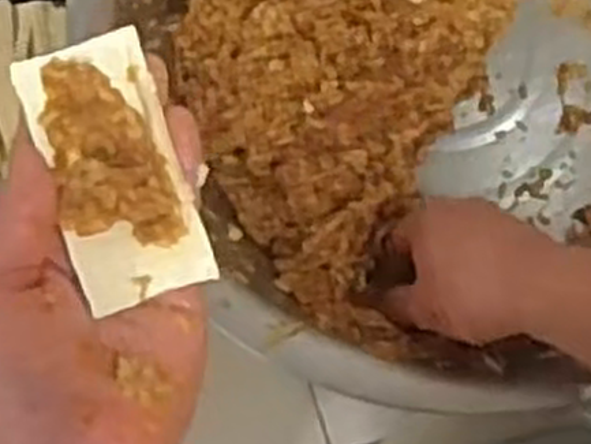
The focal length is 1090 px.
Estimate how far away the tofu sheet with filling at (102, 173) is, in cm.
45.7
